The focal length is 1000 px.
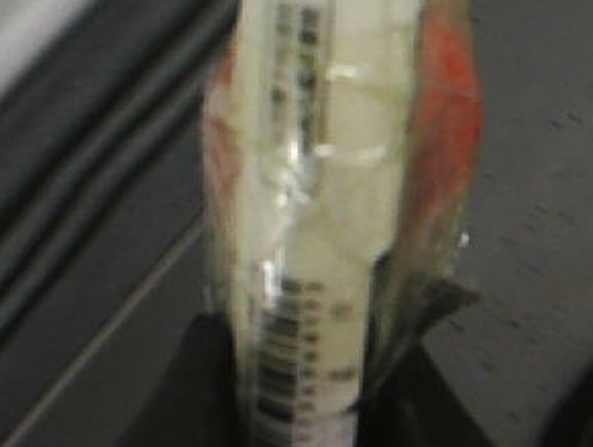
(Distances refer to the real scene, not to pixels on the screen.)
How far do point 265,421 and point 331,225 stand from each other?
0.94 inches

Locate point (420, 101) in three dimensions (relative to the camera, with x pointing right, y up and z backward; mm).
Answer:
(11, 11, -88)

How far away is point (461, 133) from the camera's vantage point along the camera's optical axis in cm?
9.6

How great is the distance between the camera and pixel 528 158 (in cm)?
100.6

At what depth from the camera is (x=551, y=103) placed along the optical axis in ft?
3.307

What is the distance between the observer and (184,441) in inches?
3.43

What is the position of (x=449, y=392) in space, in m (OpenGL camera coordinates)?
(0.014, -0.016, -0.098)

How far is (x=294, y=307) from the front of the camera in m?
0.095

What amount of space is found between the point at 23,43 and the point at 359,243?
0.166 m

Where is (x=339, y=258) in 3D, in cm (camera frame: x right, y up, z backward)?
(0.4, -0.3, -9.2)

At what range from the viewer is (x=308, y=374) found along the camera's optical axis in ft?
0.323

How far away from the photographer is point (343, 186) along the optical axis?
88mm

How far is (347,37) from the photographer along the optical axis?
0.264 feet

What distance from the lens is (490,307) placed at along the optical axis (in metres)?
0.999
